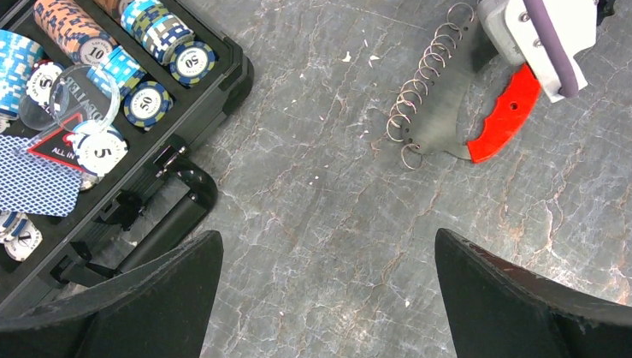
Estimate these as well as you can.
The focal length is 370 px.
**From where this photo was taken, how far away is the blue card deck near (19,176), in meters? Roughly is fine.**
0.31 m.

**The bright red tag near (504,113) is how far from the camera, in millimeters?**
308 mm.

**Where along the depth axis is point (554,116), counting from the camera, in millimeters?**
307 mm.

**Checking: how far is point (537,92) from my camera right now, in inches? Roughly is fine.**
12 in.

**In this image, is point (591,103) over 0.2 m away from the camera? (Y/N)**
Y.

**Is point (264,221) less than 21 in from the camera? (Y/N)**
Y.

